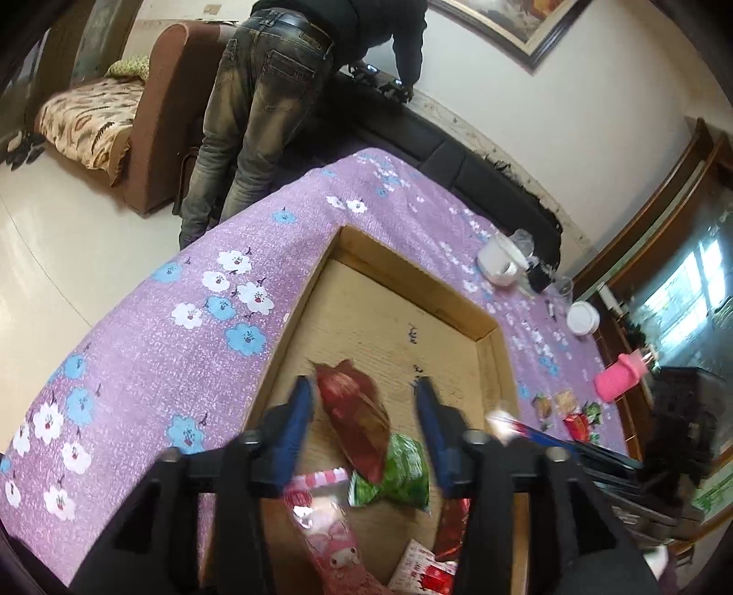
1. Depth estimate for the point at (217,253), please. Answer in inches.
roughly 7.3 in
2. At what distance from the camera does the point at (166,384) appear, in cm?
roughly 11.6 cm
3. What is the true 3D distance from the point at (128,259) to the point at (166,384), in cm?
roughly 111.7 cm
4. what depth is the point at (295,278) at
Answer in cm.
roughly 21.2 cm
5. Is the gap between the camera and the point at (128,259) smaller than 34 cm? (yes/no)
no
